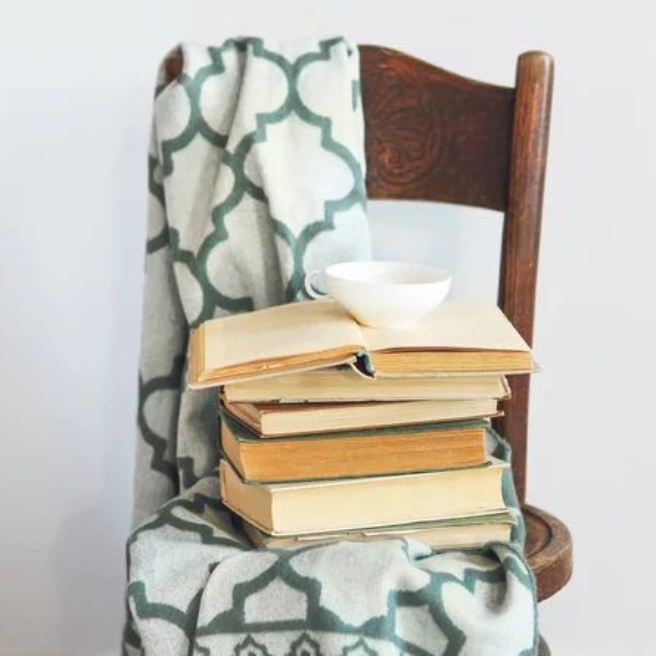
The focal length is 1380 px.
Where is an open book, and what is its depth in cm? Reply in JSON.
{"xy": [354, 344], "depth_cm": 99.3}
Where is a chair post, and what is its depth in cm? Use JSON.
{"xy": [525, 233], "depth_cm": 123.8}
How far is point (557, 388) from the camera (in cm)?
148.7
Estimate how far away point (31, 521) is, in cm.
156.8
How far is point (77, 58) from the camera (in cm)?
142.9
